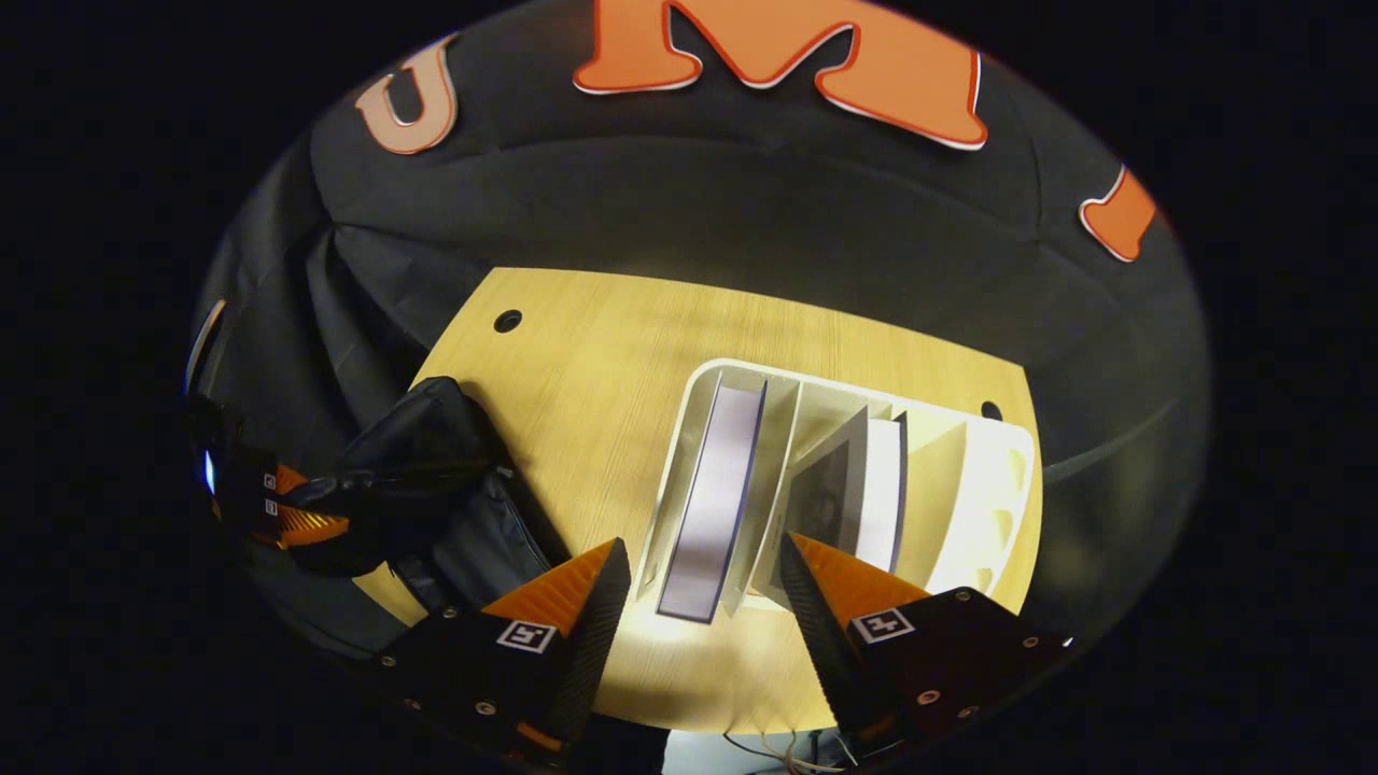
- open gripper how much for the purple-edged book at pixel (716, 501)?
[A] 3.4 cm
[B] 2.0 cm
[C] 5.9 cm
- A
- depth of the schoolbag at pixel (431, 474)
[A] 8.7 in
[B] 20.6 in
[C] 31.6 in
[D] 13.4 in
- D
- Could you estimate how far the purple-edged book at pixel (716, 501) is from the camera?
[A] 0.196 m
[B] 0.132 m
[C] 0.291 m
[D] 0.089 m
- A
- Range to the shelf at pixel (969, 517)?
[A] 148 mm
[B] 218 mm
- B
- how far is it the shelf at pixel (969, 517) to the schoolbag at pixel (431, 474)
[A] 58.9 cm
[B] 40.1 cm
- A
